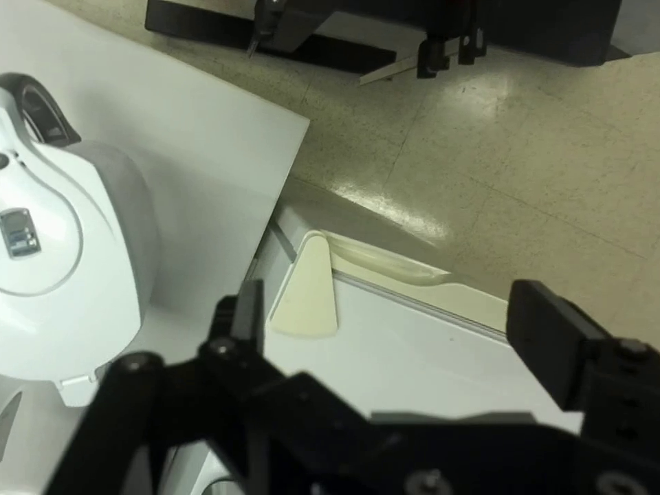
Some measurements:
Figure out whether pixel <403, 383> or pixel <641, 398> is nearer the camera. Answer in a sentence.
=> Between pixel <641, 398> and pixel <403, 383>, the one closer to the camera is pixel <641, 398>.
Figure out whether pixel <140, 236> or pixel <456, 223> is nearer the camera. Answer in a sentence.
=> Between pixel <456, 223> and pixel <140, 236>, the one closer to the camera is pixel <140, 236>.
Figure out whether pixel <28, 408> or pixel <429, 93> is nearer the camera. Answer in a sentence.
=> Between pixel <429, 93> and pixel <28, 408>, the one closer to the camera is pixel <28, 408>.
Any idea how far pixel <641, 398> is from pixel <403, 383>? Answer in a sentence.
=> In the real scene, pixel <641, 398> and pixel <403, 383> are separated by 52.4 cm, point to point.
How far from the camera would you say pixel <342, 358> is? Answer in a sentence.
=> Pixel <342, 358> is at a depth of 58.2 cm.
Distance of pixel <28, 408> relative to pixel <342, 358>? Answer in a sentence.
=> Pixel <342, 358> and pixel <28, 408> are 38.8 cm apart.
Between pixel <456, 223> and pixel <429, 93>, what's the distance? Answer in a sentence.
=> The straight-line distance between pixel <456, 223> and pixel <429, 93> is 41.7 cm.
